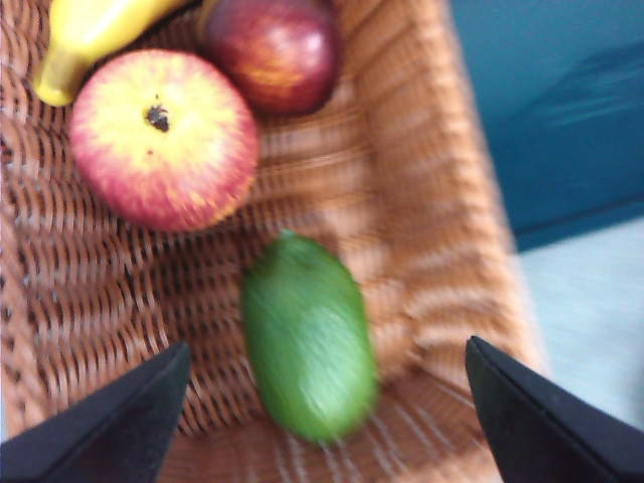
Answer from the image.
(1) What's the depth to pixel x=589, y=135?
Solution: Approx. 276 millimeters
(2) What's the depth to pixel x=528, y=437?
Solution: Approx. 90 millimeters
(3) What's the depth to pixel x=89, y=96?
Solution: Approx. 167 millimeters
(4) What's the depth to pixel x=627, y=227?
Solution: Approx. 273 millimeters
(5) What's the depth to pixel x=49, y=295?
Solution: Approx. 177 millimeters
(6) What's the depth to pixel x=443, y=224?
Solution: Approx. 210 millimeters
